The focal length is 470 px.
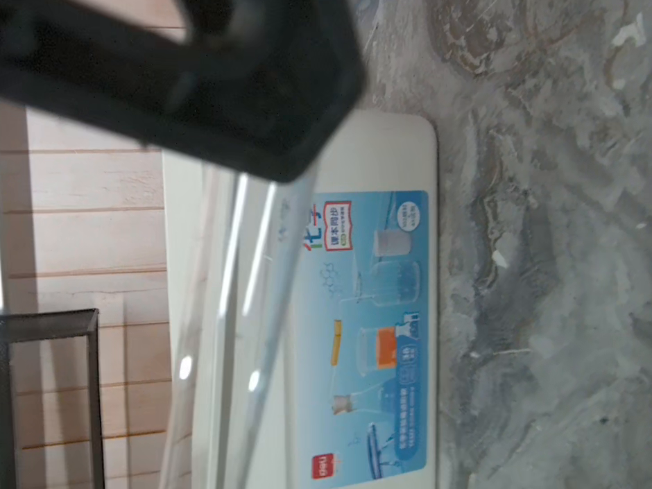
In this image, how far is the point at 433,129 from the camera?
0.340 metres

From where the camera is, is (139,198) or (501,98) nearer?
(501,98)

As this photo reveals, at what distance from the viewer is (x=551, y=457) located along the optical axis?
0.899 feet

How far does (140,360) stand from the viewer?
1.887 ft

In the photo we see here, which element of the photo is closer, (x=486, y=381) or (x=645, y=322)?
(x=645, y=322)

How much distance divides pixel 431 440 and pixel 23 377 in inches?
19.02

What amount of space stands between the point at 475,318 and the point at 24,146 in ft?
1.694

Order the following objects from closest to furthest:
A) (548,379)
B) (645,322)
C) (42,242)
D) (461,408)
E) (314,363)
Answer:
(645,322) < (548,379) < (314,363) < (461,408) < (42,242)

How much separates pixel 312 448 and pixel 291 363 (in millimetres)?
56

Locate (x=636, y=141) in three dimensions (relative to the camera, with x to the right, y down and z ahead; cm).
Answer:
(12.7, -4.0, 23.1)

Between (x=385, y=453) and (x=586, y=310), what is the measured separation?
15.2 centimetres

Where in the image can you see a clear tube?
(204, 375)

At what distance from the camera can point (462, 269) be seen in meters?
0.329

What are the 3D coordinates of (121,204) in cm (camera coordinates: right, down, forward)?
(-26.2, -4.7, 55.4)

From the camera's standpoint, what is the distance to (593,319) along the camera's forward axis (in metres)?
0.251

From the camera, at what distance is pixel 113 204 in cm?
55.0

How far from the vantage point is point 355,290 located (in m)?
0.308

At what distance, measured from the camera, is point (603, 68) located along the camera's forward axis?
0.794 feet
